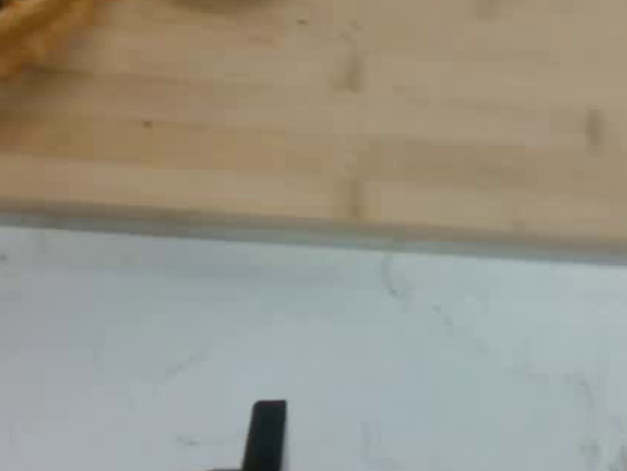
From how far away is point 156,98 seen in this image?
451 millimetres

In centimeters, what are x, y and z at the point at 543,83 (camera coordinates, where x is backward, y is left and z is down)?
(-46.7, -11.8, -7.8)

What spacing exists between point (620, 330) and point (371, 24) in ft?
0.65

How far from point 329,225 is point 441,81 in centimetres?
9.8

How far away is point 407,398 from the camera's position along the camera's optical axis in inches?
16.13

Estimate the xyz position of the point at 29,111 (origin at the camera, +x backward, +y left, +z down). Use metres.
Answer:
(-0.445, 0.137, -0.059)

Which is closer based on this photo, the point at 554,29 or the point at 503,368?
the point at 503,368

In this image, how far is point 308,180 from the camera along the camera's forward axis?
17.33 inches

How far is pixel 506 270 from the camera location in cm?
43.4

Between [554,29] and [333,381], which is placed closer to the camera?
[333,381]

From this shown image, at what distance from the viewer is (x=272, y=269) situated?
43.0 centimetres

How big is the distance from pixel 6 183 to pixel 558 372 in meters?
0.27

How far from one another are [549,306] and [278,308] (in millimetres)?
129

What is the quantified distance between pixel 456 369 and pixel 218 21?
0.21m

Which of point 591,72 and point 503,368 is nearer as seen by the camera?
point 503,368

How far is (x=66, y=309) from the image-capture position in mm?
419

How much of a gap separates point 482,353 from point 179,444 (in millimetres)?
144

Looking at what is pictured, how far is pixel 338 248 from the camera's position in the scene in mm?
435

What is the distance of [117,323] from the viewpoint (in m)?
0.42

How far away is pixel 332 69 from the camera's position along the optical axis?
1.518 feet

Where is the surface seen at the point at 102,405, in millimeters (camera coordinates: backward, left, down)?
(-403, 93, 76)
